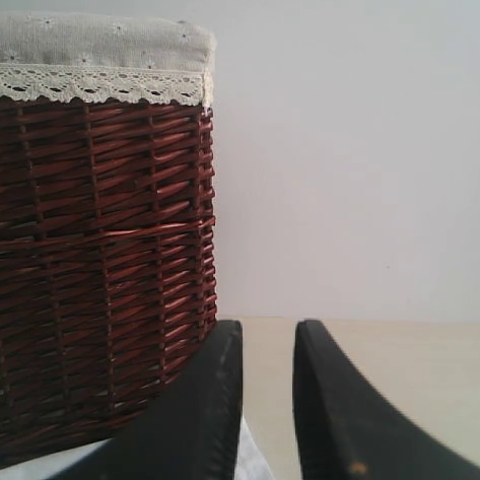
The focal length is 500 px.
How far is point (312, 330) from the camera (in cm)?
11.0
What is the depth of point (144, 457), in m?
0.065
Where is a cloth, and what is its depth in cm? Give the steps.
Pixel: (18, 56)
Edge pixels: (77, 96), (79, 14)
Span in the image = √((79 - 77)² + (96 - 14)²) = 82 px
Actual span ≈ 4.9 cm
Distance from the camera = focal length × actual span / span in the image = 500 × 4.9 / 82 = 29.9 cm
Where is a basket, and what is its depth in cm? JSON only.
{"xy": [79, 296], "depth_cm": 35.3}
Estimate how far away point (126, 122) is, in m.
0.329
